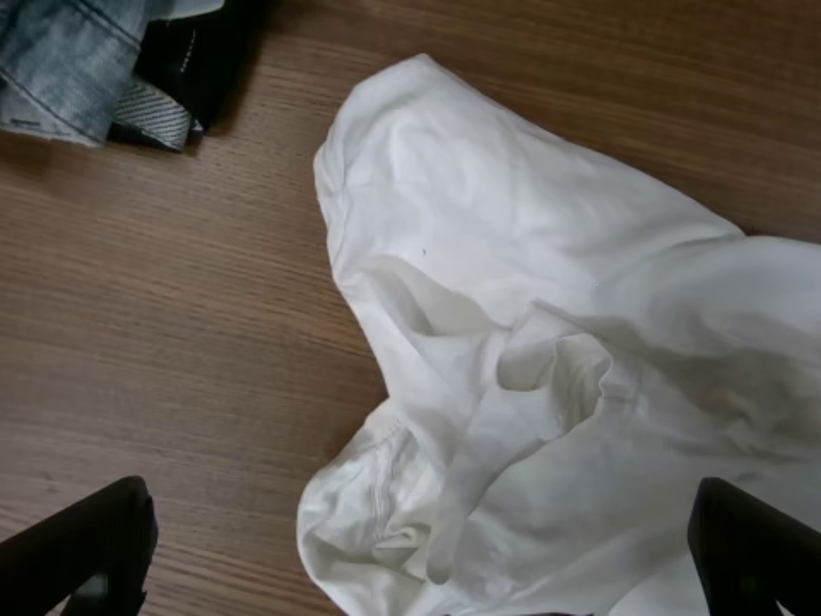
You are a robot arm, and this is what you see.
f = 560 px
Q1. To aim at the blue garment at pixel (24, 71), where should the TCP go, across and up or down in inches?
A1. 5.6 inches left and 2.5 inches up

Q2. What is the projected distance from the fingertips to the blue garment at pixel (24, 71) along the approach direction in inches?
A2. Roughly 5.6 inches

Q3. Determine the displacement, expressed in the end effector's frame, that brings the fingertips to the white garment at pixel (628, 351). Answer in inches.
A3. 3.5 inches right, 2.1 inches down and 5.6 inches forward

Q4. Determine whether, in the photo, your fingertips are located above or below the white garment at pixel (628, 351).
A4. Below

